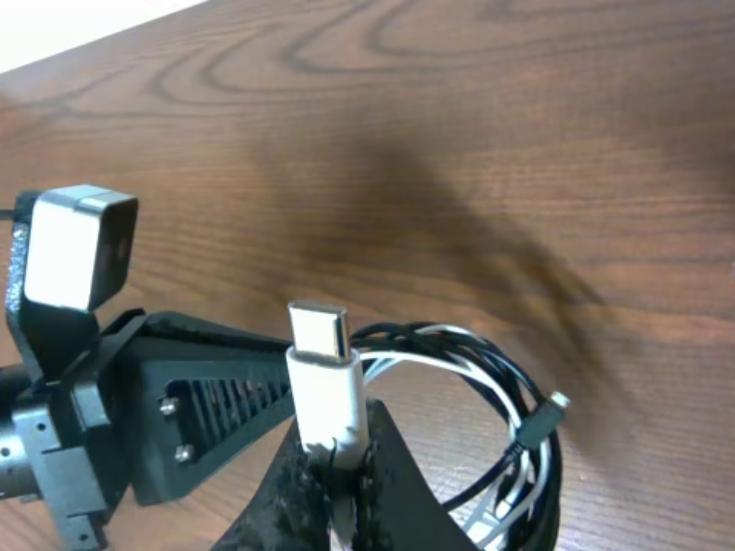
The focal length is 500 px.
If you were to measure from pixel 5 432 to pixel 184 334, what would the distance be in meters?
0.07

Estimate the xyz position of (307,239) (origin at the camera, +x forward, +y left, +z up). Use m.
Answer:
(0.417, 0.052, 0.030)

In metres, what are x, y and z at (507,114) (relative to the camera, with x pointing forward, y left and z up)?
(0.364, -0.100, 0.116)

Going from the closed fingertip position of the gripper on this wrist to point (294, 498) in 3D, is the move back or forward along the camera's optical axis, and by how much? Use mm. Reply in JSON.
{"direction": "back", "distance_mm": 34}

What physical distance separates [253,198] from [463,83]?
8.14 inches

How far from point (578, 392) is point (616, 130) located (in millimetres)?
168

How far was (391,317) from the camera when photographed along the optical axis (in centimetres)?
36.8

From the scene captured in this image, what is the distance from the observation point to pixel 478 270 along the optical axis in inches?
13.66

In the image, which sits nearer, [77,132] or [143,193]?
[143,193]

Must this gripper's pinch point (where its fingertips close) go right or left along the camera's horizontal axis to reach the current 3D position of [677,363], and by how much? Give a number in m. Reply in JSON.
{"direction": "right", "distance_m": 0.178}

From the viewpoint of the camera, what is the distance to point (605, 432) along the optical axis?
0.963ft

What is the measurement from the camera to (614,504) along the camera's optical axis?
0.931 feet

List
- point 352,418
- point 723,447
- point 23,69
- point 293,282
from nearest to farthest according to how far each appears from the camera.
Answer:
point 352,418, point 723,447, point 293,282, point 23,69

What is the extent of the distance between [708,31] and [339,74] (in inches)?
10.53

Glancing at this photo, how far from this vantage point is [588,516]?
288 mm

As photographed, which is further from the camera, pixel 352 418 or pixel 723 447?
pixel 723 447

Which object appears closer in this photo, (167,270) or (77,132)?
(167,270)

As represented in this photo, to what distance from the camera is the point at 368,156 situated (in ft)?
1.34

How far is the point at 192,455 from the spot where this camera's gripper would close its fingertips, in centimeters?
12.0

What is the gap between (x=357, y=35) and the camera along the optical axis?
1.454 ft

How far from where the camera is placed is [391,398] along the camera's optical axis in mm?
354

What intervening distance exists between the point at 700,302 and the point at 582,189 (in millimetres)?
94

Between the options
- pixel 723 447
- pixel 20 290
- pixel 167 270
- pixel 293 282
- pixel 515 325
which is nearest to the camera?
pixel 20 290

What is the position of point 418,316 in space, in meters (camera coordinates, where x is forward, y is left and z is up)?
(0.358, -0.036, -0.029)

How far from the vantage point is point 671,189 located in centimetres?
30.7

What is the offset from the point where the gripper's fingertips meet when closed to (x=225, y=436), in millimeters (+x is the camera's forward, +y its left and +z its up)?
(103, 50, -31)

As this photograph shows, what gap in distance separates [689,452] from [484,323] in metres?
0.13
